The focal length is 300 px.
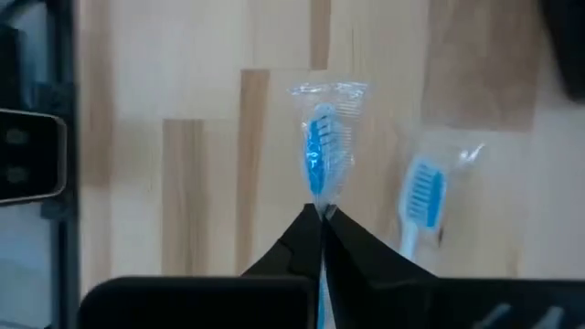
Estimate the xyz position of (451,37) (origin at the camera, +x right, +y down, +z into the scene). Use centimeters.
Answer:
(7.0, -5.6, 13.0)

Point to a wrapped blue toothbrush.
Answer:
[320, 151]

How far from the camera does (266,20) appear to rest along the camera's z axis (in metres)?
0.14

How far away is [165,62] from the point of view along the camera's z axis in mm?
156

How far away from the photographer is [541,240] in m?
0.13

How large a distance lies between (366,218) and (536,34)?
107 mm

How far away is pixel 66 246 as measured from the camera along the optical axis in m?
0.18

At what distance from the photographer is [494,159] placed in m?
0.13

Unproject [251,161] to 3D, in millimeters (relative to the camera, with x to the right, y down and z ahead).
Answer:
(-21, -2, 151)

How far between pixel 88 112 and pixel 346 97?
0.14 meters

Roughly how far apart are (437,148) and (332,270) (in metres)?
0.08

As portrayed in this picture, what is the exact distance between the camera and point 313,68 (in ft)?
0.47

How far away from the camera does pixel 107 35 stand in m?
0.16

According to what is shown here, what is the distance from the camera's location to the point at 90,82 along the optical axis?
16.6 cm

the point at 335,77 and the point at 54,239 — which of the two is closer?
the point at 335,77

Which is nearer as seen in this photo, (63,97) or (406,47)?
(406,47)

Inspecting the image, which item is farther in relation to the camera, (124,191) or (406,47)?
(124,191)

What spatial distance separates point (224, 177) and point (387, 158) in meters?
0.08
